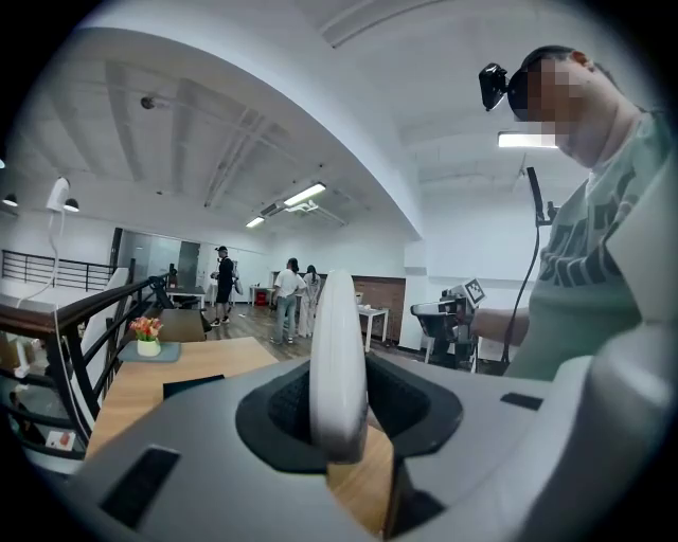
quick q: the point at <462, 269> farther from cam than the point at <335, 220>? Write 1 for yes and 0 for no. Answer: 0
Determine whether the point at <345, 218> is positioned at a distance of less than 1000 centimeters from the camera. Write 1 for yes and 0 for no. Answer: 1
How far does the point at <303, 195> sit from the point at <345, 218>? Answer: 150 centimeters
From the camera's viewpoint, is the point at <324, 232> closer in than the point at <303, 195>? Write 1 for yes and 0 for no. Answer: 0
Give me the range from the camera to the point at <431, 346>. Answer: 257 centimeters
